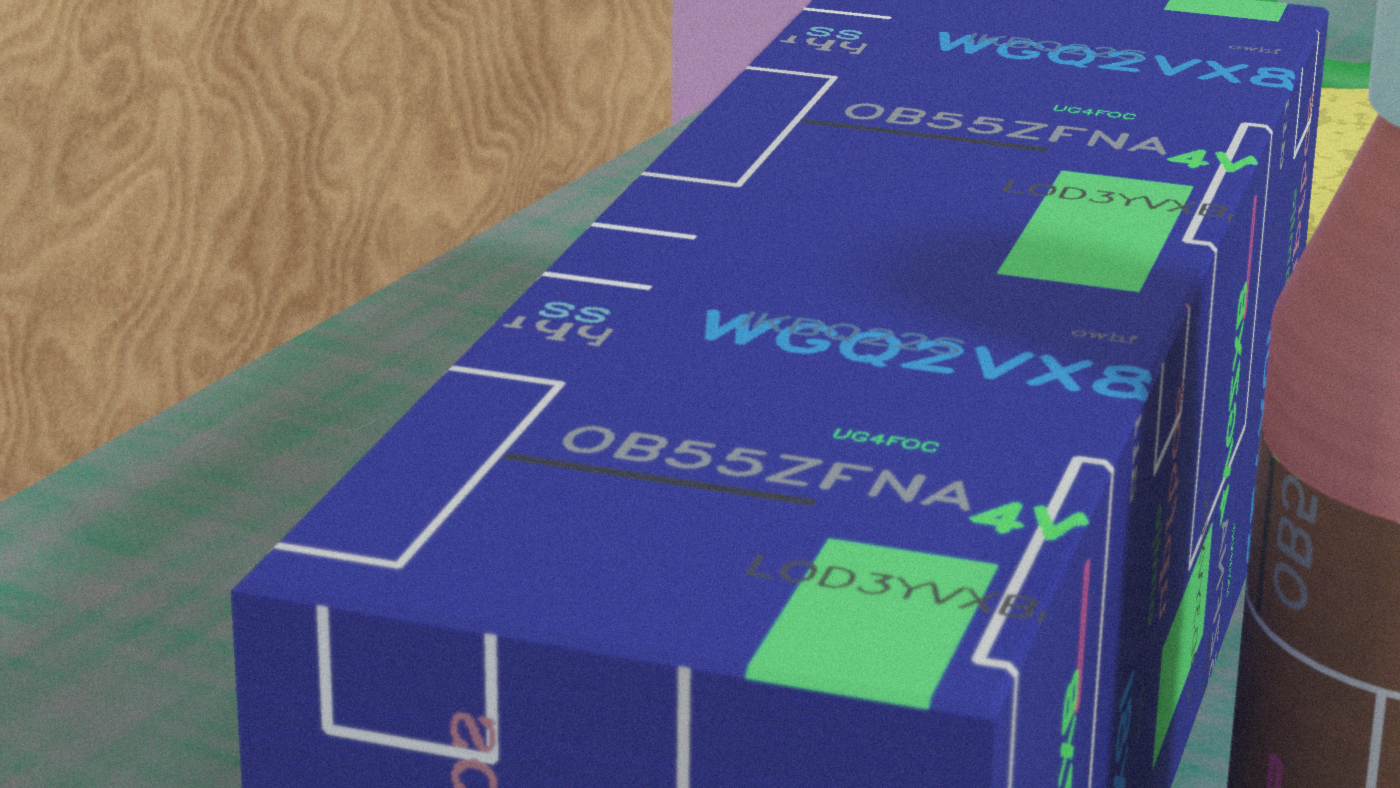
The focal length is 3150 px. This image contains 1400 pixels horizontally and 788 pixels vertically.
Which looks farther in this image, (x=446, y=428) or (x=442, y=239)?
(x=442, y=239)

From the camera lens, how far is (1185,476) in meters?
0.370

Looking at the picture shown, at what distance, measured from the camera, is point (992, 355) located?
0.338m

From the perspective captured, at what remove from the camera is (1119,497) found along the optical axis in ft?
1.055

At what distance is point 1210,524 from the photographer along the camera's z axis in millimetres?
401

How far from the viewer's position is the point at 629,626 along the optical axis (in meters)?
0.282

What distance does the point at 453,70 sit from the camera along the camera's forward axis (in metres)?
0.803

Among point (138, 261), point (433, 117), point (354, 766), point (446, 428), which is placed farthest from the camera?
point (433, 117)

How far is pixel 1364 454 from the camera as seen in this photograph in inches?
12.13

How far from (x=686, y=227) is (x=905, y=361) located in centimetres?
4.5

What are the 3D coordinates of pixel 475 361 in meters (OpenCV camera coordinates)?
(-0.024, -0.003, 0.335)

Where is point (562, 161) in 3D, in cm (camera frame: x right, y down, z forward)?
(-3.8, -6.4, 86.0)

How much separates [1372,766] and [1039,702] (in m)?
0.047

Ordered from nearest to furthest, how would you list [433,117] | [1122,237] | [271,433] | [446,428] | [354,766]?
[354,766] < [446,428] < [1122,237] < [271,433] < [433,117]

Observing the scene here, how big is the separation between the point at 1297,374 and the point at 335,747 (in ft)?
0.335

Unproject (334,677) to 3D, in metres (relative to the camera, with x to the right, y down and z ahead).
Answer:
(-0.034, 0.026, 0.289)

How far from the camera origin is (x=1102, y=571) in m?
0.317

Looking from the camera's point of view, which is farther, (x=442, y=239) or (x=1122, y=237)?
(x=442, y=239)

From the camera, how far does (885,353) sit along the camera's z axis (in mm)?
339

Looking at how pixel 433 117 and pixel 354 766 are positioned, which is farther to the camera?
pixel 433 117

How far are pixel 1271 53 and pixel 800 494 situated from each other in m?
0.155

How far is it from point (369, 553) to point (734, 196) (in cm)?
10.1

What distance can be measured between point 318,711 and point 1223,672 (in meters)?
0.174
